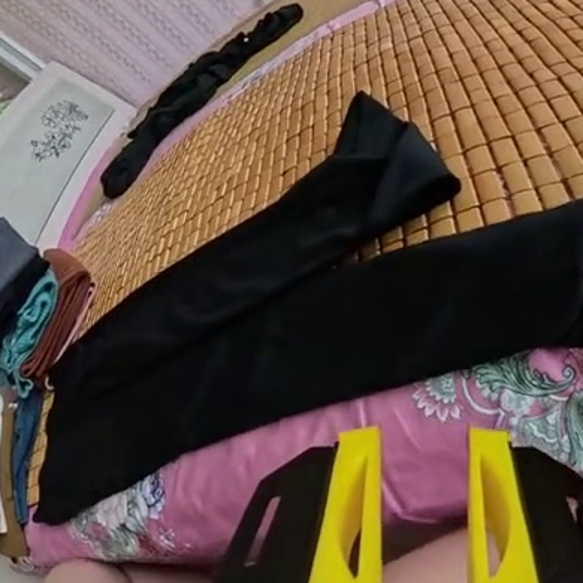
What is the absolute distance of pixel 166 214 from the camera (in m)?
0.81

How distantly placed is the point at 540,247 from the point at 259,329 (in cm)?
25.9

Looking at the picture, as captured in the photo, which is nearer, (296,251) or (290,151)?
(296,251)

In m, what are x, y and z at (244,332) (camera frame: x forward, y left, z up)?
(0.419, 0.046, -0.038)

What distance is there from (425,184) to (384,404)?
0.585 feet

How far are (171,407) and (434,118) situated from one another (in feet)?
1.35

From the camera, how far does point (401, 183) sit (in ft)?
1.13

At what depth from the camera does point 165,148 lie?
1137mm

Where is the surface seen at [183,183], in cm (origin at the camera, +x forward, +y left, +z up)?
(84.4, 21.5, 21.6)

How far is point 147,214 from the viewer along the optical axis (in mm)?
902

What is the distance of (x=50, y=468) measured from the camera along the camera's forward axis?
66.7 cm

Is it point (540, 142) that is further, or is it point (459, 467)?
point (540, 142)

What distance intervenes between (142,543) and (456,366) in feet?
1.40

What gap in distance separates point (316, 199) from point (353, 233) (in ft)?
0.35

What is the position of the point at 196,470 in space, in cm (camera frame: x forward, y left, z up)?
(38.8, 10.0, -16.5)

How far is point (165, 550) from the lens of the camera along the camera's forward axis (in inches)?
16.66

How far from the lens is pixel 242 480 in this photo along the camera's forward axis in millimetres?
343

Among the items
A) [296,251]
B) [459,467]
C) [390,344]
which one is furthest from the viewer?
[296,251]

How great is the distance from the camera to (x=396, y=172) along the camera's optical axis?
1.153ft

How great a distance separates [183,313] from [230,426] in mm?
191

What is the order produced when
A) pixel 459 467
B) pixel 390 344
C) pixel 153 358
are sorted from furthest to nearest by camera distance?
pixel 153 358
pixel 390 344
pixel 459 467

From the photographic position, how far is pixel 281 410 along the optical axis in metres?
0.34

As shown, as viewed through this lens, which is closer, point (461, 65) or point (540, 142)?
point (540, 142)
